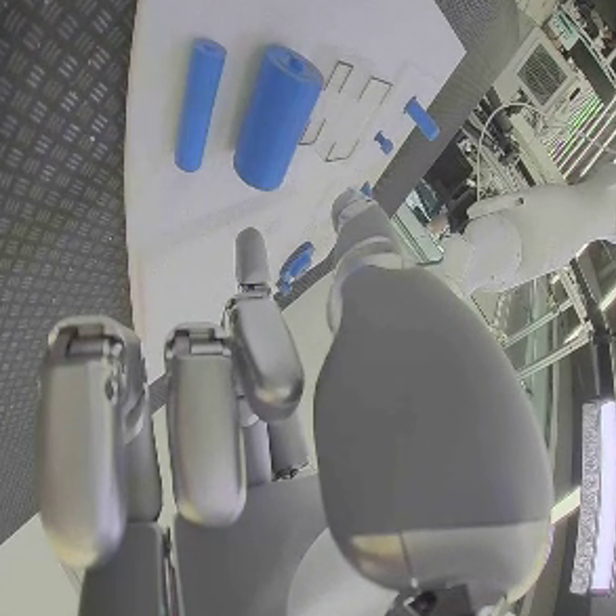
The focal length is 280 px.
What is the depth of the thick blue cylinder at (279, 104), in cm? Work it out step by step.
Physical size ≈ 6.2 cm
Endpoints: (248, 183), (299, 56)
Size in the image = √((299 − 248)² + (183 − 56)²) = 137 px
Distance = focal length × physical size / size in the image = 280 × 6.2 / 137 = 12.7 cm
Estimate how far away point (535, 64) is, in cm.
168.5
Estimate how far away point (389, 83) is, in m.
0.23
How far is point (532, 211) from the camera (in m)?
0.35
